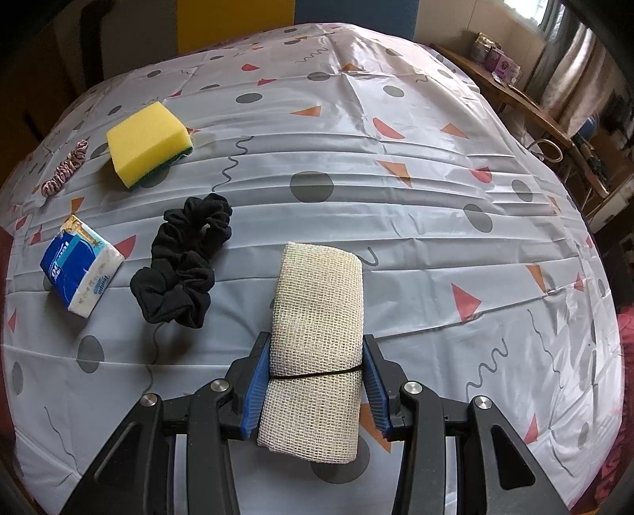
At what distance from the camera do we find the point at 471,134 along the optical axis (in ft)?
0.684

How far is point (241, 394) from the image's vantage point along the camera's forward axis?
7.2cm

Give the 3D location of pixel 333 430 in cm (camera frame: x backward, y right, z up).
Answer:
(-8.8, 0.7, -6.5)

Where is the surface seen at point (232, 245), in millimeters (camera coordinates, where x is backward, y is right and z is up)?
(-142, -50, 19)

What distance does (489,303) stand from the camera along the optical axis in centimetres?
13.8

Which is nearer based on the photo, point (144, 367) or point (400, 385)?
point (400, 385)

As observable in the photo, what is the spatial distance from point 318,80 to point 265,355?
31.2 cm

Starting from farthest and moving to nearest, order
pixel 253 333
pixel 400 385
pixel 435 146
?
pixel 435 146, pixel 253 333, pixel 400 385

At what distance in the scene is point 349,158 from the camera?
17.8cm

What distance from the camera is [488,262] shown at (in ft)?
0.496

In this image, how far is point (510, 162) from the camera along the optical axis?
19.7cm

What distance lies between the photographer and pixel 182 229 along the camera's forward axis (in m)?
0.125

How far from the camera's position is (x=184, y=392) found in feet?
0.346

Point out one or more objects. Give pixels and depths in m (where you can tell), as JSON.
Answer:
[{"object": "patterned scrunchie", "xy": [65, 168]}, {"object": "black scrunchie", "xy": [182, 269], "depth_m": 0.114}, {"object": "pale cover", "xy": [396, 158], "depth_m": 0.184}, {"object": "yellow sponge", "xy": [149, 143], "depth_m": 0.142}, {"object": "cream mesh cloth roll", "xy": [317, 337]}, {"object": "blue tissue pack", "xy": [79, 271]}]

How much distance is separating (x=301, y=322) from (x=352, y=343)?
2.5 cm

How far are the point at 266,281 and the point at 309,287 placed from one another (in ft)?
0.102

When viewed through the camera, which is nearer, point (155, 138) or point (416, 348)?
point (416, 348)

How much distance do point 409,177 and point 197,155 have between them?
17.8 cm
